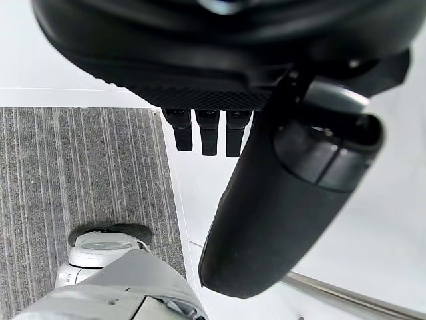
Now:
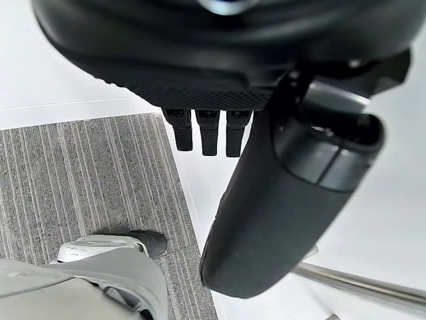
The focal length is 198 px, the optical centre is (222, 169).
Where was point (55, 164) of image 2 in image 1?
[46, 148]
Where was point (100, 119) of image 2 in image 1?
[98, 108]
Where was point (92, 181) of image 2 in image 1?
[82, 169]
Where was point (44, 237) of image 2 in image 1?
[26, 220]
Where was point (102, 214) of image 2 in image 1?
[89, 203]
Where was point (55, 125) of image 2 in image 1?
[50, 109]
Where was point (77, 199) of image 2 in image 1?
[64, 186]
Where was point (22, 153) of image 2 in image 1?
[14, 132]
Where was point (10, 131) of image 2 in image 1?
[3, 109]
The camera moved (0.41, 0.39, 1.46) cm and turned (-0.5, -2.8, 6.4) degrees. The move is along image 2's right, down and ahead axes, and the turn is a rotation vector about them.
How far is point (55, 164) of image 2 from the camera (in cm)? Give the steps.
Same point in image 1: (46, 148)
Lens distortion: small
Corrected for the turn = (46, 148) rotated by (0.5, 2.8, -6.4) degrees = (61, 166)
Shift in x = 61 - 55 = 6 px, too small to triangulate
Depth ≈ 52.8 cm
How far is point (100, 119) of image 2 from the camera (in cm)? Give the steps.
Same point in image 1: (98, 108)
Lens distortion: small
Corrected for the turn = (98, 108) rotated by (0.5, 2.8, -6.4) degrees = (105, 121)
Shift in x = 105 - 100 = 5 px, too small to triangulate
Depth ≈ 58.6 cm
